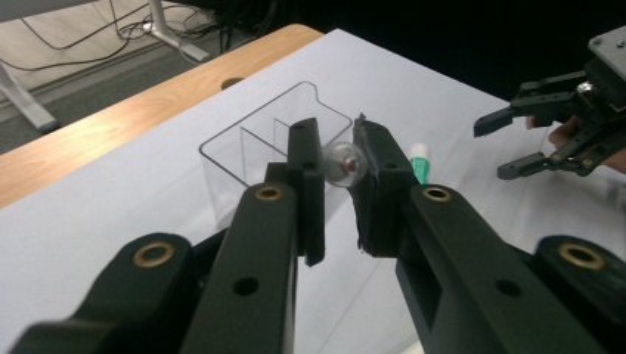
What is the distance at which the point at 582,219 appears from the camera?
0.361 metres

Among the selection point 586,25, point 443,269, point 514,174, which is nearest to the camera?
point 443,269

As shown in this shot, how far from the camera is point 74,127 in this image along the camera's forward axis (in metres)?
0.394

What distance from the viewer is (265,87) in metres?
0.459

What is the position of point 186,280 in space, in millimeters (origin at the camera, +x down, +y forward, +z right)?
(20, 62, -24)

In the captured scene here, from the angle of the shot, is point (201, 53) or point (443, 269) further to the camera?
point (201, 53)

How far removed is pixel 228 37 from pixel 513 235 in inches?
72.09

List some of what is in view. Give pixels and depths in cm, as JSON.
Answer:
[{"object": "box", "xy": [244, 148], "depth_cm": 27.3}]

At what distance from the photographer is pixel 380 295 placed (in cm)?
27.5

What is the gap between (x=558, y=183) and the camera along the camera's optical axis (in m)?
0.396

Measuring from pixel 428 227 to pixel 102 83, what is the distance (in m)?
1.712

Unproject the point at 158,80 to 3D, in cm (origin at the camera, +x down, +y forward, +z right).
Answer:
(-44.9, 147.8, -71.5)

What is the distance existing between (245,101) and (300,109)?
0.481 ft

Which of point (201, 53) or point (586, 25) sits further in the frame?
point (201, 53)

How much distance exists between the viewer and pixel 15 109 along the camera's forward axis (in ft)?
4.113

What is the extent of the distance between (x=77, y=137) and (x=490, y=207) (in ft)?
1.610

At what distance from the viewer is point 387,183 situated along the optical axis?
3.48 inches

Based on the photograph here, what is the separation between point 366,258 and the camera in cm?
29.8
